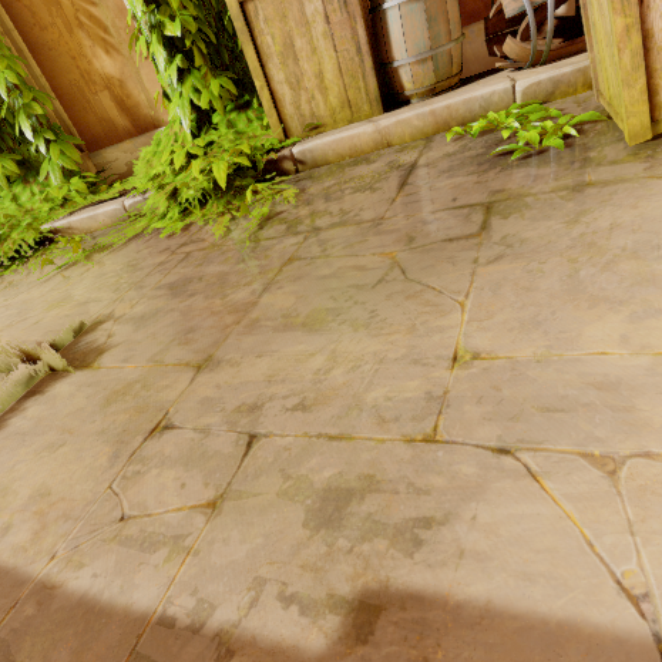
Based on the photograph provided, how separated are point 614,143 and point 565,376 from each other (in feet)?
5.07

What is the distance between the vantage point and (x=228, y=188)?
11.1ft

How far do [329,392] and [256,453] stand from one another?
0.85 feet

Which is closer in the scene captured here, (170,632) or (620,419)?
(170,632)

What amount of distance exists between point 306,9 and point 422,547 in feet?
11.3

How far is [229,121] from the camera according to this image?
3.81 meters

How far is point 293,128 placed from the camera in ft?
11.8

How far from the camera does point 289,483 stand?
1.03 meters

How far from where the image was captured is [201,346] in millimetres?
1708

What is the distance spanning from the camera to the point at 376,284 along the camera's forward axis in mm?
1684

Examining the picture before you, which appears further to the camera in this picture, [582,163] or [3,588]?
[582,163]

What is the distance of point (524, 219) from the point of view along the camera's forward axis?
1734mm

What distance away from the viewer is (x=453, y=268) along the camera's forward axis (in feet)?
5.26

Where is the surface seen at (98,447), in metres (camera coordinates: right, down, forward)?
(-0.71, 0.36, 1.38)

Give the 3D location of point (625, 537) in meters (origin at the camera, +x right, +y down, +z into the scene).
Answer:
(0.48, 0.34, 0.72)

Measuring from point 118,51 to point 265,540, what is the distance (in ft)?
15.7

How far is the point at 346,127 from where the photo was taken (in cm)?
331

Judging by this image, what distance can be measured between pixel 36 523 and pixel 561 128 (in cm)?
280

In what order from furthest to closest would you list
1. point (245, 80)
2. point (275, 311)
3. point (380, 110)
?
1. point (245, 80)
2. point (380, 110)
3. point (275, 311)

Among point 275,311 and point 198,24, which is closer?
point 275,311

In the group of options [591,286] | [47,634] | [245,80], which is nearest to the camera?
[47,634]

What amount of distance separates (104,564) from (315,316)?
968 mm

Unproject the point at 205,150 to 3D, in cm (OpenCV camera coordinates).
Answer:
(-95, -136, 360)
